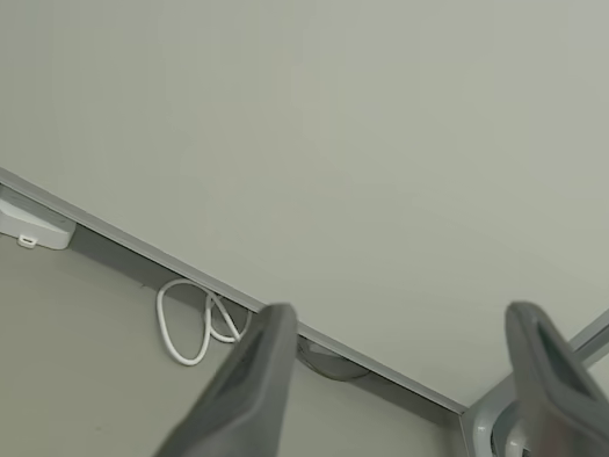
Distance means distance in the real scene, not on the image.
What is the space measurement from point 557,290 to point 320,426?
0.40 meters

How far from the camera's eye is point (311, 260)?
0.78m

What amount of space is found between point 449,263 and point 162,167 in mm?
381

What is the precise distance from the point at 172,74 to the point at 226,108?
0.211 ft

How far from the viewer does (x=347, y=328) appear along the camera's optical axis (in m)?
0.83

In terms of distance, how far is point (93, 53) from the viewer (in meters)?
0.67

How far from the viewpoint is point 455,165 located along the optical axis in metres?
0.68

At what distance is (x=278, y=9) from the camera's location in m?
0.62

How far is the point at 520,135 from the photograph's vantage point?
0.65 m

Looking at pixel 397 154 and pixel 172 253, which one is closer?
pixel 397 154

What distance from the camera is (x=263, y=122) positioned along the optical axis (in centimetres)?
68.3

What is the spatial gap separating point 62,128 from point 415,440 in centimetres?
67.1

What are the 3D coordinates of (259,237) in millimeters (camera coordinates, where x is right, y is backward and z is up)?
(-54, -766, -13)

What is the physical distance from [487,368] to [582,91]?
449 millimetres

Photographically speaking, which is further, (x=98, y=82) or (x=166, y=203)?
(x=166, y=203)

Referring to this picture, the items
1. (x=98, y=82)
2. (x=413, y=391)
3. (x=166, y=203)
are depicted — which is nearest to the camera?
(x=98, y=82)

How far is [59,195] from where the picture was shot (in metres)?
0.76

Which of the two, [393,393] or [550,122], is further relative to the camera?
[393,393]

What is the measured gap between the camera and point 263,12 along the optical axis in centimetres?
62.2

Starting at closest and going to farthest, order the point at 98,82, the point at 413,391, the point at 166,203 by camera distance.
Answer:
the point at 98,82 < the point at 166,203 < the point at 413,391

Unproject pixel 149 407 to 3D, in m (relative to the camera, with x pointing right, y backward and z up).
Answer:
(-0.179, -0.698, -0.213)

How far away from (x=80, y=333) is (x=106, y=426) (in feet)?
0.42

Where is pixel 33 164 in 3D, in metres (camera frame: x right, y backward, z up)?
(-0.311, -0.744, 0.073)
